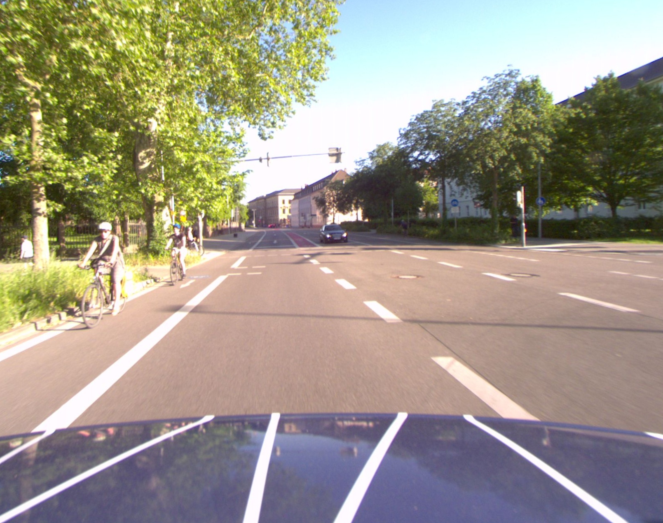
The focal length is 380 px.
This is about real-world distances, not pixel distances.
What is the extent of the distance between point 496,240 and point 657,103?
530 inches

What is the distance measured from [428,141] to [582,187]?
40.9 feet

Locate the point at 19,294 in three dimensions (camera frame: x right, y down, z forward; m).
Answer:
(-5.96, 0.66, 6.41)

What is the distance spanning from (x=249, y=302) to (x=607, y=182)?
26.2 m

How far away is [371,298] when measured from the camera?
8.46 meters

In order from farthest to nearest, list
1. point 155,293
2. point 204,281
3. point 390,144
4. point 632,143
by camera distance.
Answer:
point 390,144 > point 632,143 > point 204,281 > point 155,293

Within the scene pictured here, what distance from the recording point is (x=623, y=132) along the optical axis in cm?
2660

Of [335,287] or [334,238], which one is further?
[334,238]

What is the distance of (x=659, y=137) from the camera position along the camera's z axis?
24.7 m

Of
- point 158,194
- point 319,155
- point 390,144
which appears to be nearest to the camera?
point 158,194

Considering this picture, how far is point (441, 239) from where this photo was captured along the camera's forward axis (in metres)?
30.8

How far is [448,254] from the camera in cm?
1914

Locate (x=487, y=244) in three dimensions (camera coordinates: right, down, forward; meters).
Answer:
(9.19, -1.13, 24.58)

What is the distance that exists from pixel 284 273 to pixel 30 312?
7.82 m

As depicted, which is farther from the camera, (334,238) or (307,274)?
(334,238)

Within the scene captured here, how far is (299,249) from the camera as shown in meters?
24.2

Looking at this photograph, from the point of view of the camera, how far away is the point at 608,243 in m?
24.3

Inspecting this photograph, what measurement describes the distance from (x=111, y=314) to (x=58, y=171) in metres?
4.11

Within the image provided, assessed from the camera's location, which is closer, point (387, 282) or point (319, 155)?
point (387, 282)

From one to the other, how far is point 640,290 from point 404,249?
13218mm

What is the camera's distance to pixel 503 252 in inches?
815

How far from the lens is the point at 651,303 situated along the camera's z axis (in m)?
8.17

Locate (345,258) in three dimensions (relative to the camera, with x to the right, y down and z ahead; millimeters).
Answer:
(479, -159, 17585)
